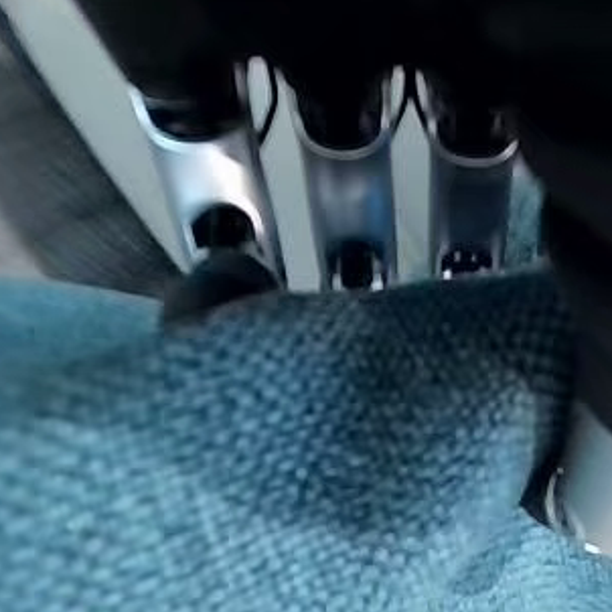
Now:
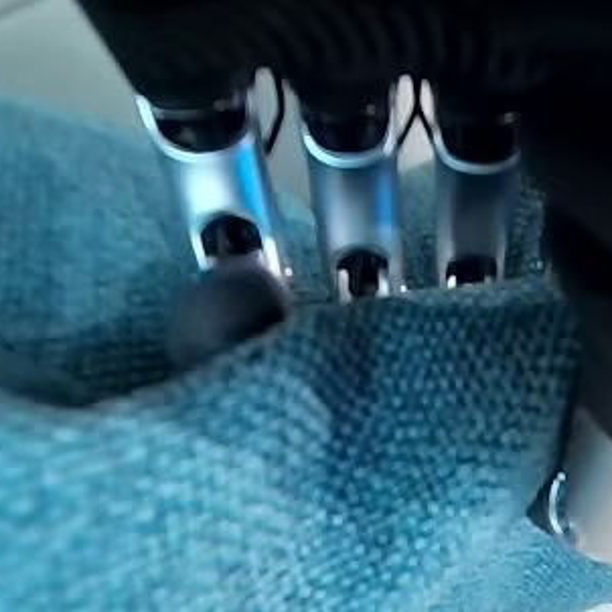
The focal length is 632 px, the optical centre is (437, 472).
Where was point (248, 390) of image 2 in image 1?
moved
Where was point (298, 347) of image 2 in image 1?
moved
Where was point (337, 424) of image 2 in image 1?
moved
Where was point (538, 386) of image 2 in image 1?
moved
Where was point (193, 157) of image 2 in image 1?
moved
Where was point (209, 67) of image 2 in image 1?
on the gripper
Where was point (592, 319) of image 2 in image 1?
on the gripper
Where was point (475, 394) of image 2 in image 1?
moved
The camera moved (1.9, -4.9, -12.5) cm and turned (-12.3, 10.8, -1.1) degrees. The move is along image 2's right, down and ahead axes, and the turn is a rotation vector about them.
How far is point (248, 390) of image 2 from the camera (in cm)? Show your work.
Same point in image 1: it moved, so can't triangulate
Depth by eye ≈ 8.3 cm
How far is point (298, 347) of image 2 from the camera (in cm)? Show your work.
Same point in image 1: it moved, so can't triangulate
Depth by eye ≈ 8.7 cm
